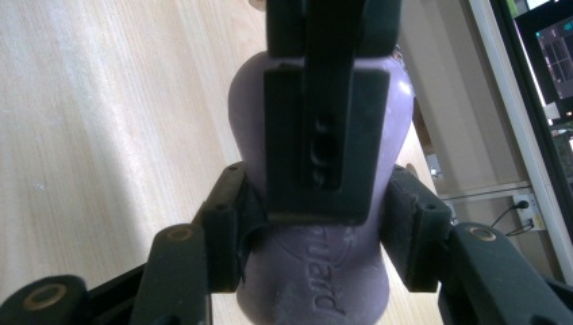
(1) How much further away from here is the surface at (254,29) than the surface at (47,57)? Reply in plain English.
Solution: The surface at (254,29) sits 12 centimetres further back.
(2) Which is nearer to us in this shot, the surface at (519,141) or the surface at (199,155)? Reply in plain English.
Solution: Closer: the surface at (199,155)
(3) Compute the norm of the vector from the surface at (254,29) to the surface at (570,159). Reply in plain English.
Solution: Estimated: 135 centimetres.
(4) By how much does the camera's distance to the surface at (570,159) exceed its distance to the surface at (42,225)? Reply in plain English.
Solution: Around 95 centimetres deeper.
